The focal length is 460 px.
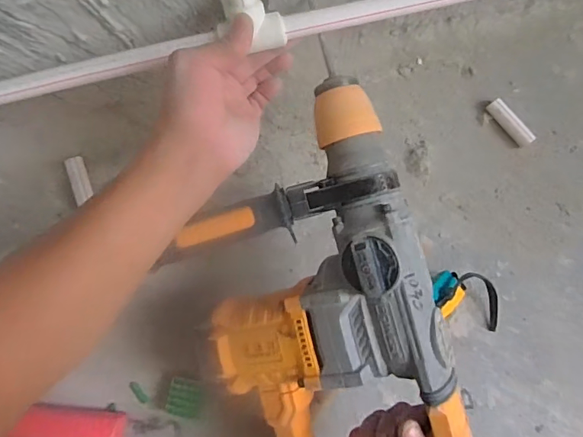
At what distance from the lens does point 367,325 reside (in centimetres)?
39.0

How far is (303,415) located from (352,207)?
8.25 inches

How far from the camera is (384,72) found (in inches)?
21.89

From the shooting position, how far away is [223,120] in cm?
34.6

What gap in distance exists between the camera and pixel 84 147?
56.6cm

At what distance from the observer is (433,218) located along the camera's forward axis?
1.858 ft

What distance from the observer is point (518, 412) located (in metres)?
0.55

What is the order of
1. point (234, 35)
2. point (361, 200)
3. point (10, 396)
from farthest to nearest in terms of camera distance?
point (361, 200), point (234, 35), point (10, 396)

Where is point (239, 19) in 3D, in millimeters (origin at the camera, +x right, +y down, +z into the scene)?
(-41, -158, 350)

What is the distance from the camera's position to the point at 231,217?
1.304 feet

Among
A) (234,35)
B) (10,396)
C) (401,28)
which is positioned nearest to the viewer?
(10,396)

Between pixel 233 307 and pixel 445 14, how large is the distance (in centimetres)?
41.5

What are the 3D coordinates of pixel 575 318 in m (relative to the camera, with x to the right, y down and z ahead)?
(0.335, 0.115, 0.552)

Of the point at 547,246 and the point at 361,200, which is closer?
the point at 361,200

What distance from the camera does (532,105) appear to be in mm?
555

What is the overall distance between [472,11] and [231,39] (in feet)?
1.12

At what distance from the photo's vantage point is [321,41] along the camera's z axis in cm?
52.0

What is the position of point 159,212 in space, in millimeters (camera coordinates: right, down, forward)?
(-95, -6, 340)

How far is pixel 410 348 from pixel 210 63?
0.27m

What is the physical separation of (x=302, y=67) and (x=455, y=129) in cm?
20.6

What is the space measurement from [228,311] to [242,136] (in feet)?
0.60

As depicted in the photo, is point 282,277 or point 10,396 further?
point 282,277
